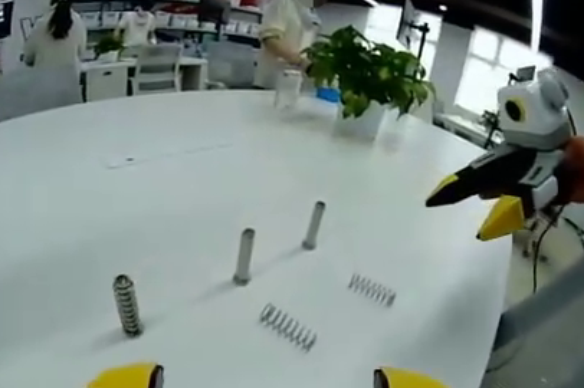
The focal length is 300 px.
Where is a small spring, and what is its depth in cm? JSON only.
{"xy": [274, 318], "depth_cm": 26.2}
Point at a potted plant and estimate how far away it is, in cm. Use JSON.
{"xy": [379, 78], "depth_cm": 70.8}
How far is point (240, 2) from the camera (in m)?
4.706
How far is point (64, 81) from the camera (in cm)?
92.6
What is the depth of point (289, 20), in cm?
135.6
